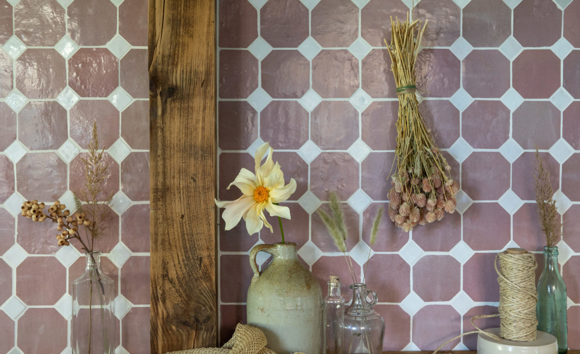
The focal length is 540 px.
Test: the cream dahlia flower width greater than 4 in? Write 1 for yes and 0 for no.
1
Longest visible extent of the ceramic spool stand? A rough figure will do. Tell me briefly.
I'd put the ceramic spool stand at 6 in.
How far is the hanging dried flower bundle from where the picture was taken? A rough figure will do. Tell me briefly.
It's roughly 41 in from the lens.
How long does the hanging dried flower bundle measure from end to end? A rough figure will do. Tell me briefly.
16 in end to end.
